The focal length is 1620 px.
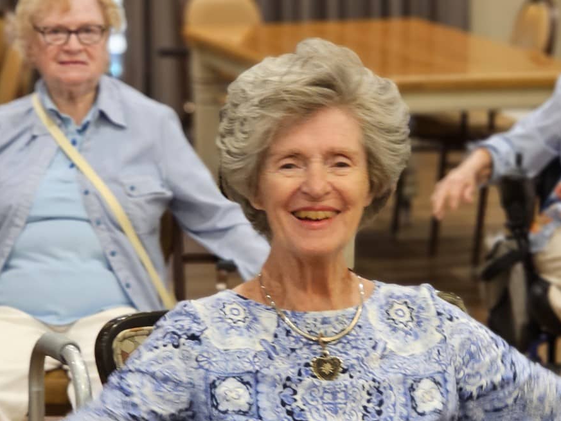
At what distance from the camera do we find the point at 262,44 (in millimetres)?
6207

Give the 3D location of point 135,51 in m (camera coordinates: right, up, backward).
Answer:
(-0.75, 0.83, -8.47)

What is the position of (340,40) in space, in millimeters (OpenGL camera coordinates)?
(232, 651, -6214)

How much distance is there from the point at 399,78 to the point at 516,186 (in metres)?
1.49

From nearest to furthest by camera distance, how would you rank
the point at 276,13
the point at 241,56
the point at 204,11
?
the point at 241,56 < the point at 204,11 < the point at 276,13

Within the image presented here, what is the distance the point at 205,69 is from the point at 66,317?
3843 millimetres

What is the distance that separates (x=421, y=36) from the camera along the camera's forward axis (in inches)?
252

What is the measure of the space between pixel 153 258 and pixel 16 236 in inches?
10.2

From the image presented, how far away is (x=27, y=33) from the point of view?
315cm

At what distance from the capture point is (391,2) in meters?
8.75

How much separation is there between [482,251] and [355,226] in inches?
160

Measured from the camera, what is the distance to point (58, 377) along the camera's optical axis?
2.88 meters

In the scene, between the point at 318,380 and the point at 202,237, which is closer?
the point at 318,380

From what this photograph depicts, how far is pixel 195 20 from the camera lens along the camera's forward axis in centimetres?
707

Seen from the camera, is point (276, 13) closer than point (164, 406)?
No

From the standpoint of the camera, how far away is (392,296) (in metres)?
1.95

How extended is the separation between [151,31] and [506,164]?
508 centimetres

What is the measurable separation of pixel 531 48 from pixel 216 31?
1.47m

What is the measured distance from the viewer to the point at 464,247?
617 cm

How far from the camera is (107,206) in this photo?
10.00 ft

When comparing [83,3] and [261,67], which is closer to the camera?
[261,67]

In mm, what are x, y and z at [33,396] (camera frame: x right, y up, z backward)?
(-349, -264, -2300)

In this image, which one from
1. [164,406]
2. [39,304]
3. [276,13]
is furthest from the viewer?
[276,13]
